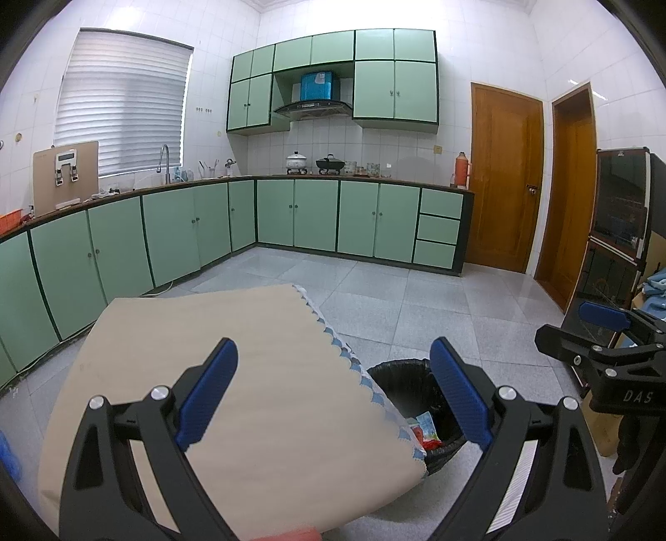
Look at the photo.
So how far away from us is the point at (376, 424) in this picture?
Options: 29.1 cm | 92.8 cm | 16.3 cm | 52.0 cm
29.1 cm
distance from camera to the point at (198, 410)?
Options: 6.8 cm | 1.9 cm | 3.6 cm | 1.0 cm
6.8 cm
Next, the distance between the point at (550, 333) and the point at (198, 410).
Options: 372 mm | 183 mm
183 mm
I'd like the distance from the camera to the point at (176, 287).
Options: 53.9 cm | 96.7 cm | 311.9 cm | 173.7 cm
173.7 cm
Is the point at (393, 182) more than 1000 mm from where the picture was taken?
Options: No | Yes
Yes
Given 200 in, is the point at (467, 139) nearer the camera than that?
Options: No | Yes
Yes
